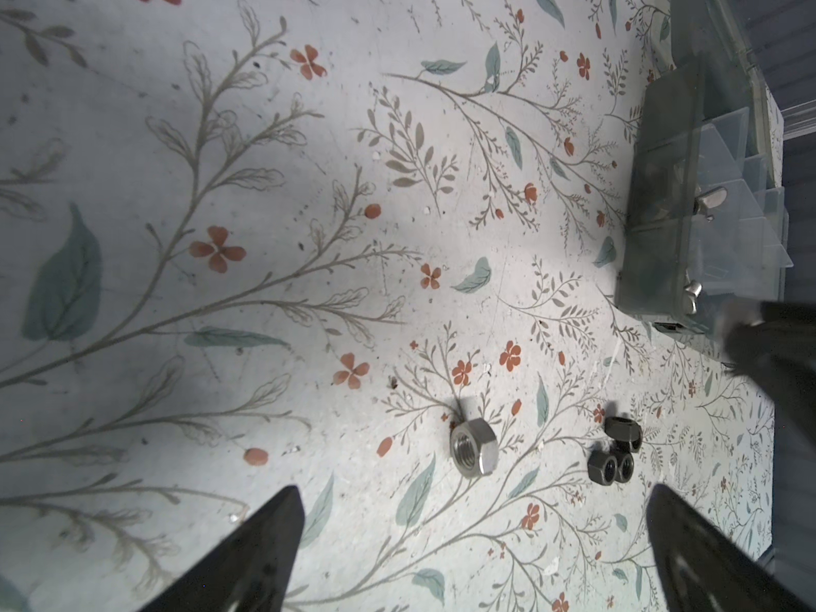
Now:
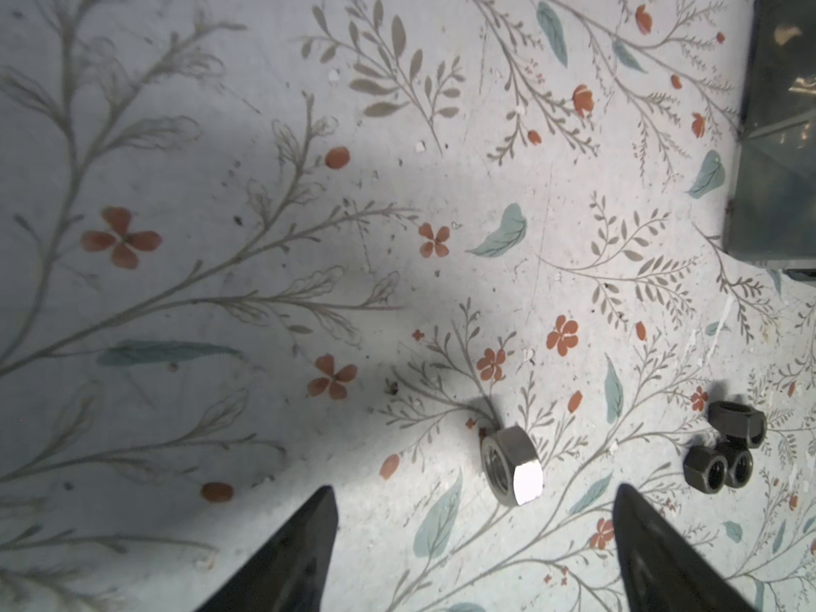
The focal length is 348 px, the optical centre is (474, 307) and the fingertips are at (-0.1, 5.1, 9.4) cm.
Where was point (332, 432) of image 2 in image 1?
[346, 415]
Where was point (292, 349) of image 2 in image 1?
[326, 346]
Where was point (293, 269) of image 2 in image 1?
[334, 286]
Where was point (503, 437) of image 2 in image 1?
[471, 425]
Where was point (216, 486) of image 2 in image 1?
[256, 451]
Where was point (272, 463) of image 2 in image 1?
[300, 436]
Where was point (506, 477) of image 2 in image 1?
[473, 456]
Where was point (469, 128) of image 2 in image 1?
[459, 202]
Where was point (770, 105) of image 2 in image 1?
[642, 212]
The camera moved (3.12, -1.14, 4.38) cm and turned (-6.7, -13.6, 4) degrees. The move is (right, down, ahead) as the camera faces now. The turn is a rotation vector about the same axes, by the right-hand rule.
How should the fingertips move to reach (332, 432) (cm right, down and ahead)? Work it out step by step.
In image 1: (346, 415)
Lens distortion: small
Corrected for the turn = (346, 415) rotated by (6.7, 13.6, -4) degrees = (442, 372)
Parallax in x = 442 - 332 = 110 px
Pixels from centre = 442 - 474 = -32 px
Depth = (focal length * move right - pixels from centre * move ahead) / parallax = (348 * 3.12 - (-32) * 4.38) / 110 = (1085.76 - (-140.16)) / 110 = 1225.92 / 110 = 11.1 cm
Right of the camera: about -4.6 cm
Down from the camera: about 3.8 cm
Offset = (right, down, depth) - fingertips = (-4.6, 3.8, 11.1) - (-0.1, 5.1, 9.4) = (-4.5, -1.3, 1.7) cm
Is that point where the fingertips would close? no
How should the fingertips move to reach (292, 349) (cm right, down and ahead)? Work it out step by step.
In image 1: (326, 346)
Lens distortion: small
Corrected for the turn = (326, 346) rotated by (6.7, 13.6, -4) degrees = (418, 310)
Parallax in x = 418 - 292 = 126 px
Pixels from centre = 418 - 474 = -56 px
Depth = (focal length * move right - pixels from centre * move ahead) / parallax = (348 * 3.12 - (-56) * 4.38) / 126 = (1085.76 - (-245.28)) / 126 = 1331.04 / 126 = 10.6 cm
Right of the camera = (x - centre x) * depth / focal length = (292 - 474) * 10.6 / 348 = -5.5 cm
Down from the camera = (y - centre y) * depth / focal length = (349 - 307) * 10.6 / 348 = 1.3 cm
Offset = (right, down, depth) - fingertips = (-5.5, 1.3, 10.6) - (-0.1, 5.1, 9.4) = (-5.4, -3.8, 1.2) cm
Is that point where the fingertips would close? no
